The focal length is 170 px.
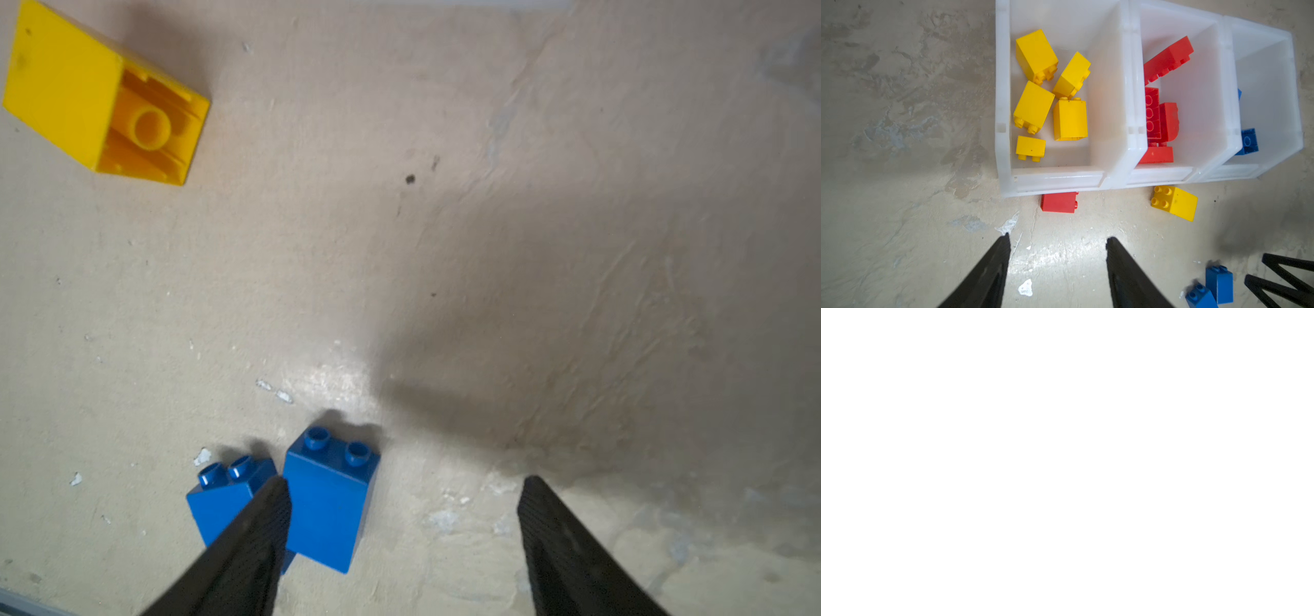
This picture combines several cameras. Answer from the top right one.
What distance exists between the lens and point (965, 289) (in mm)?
61

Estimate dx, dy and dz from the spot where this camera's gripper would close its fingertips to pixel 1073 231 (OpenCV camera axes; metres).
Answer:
(0.015, 0.043, 0.117)

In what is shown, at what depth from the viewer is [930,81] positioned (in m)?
0.187

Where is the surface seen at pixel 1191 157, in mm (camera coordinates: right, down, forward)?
(160, 8, 212)

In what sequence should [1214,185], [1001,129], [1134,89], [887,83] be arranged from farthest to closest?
[1214,185] > [887,83] > [1134,89] > [1001,129]

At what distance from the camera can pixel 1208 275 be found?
249 millimetres

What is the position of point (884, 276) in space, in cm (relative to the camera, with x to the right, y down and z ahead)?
(-17.0, 11.5, 16.6)

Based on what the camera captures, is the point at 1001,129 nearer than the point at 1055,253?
Yes

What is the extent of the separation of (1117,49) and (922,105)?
0.208m

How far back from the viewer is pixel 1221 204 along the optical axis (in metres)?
0.270

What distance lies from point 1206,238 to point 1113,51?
11.25 inches

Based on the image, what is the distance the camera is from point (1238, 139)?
0.181 meters

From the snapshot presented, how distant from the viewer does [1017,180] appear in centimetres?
16.0

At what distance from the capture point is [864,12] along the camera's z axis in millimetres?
177

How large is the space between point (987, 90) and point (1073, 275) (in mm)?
229

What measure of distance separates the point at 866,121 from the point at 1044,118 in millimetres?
177

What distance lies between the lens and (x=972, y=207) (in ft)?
0.617

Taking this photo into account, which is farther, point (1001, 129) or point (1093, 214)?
point (1093, 214)

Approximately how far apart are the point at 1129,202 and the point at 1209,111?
13.7cm

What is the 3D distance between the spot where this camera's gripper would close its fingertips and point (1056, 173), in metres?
0.078

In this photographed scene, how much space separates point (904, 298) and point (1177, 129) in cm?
34.7

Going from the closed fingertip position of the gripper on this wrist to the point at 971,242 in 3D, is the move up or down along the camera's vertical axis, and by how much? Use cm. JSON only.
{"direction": "down", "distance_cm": 4.2}

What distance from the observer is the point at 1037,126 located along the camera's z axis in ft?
0.584

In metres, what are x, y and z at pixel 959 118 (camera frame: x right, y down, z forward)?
(-0.113, -0.033, 0.191)

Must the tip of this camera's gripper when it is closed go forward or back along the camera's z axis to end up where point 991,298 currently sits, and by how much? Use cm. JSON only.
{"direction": "back", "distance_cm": 1.8}

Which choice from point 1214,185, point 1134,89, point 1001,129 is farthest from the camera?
point 1214,185
